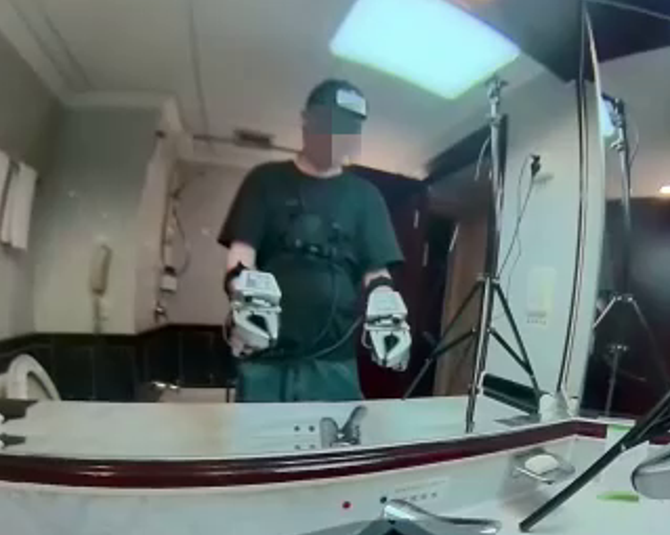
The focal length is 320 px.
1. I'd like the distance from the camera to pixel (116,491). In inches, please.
That's 10.2 in.
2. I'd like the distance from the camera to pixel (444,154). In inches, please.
That's 73.1 in.
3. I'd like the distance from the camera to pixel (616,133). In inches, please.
That's 29.1 in.
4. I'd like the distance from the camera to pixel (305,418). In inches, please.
That's 30.6 in.
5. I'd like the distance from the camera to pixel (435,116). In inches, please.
That's 66.8 in.
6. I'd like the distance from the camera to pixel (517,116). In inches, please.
That's 47.7 in.
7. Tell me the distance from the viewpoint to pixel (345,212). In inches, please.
The camera is 38.7 in from pixel (345,212).
